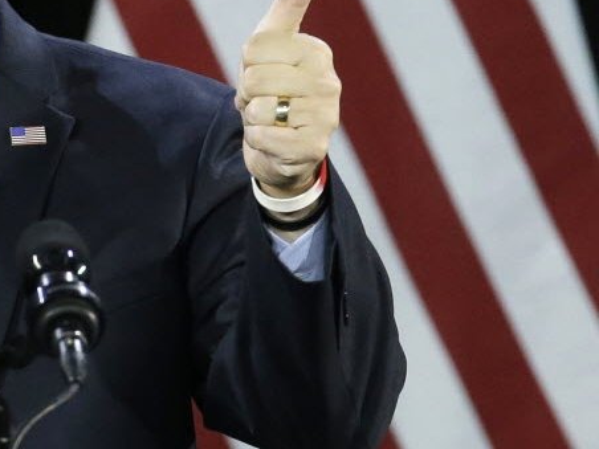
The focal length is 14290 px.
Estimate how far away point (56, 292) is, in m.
9.716
